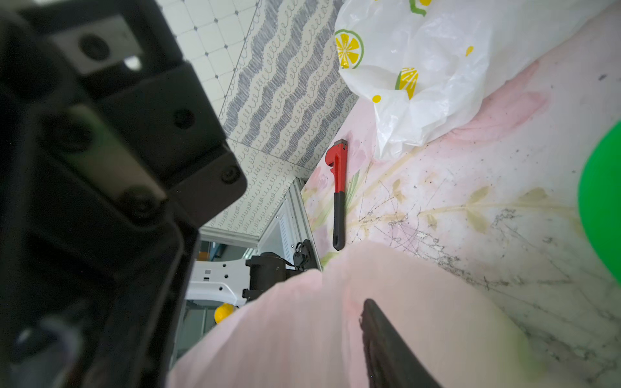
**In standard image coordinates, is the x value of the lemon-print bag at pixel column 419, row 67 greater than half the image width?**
yes

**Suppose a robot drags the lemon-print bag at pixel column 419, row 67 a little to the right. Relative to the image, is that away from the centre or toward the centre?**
away from the centre

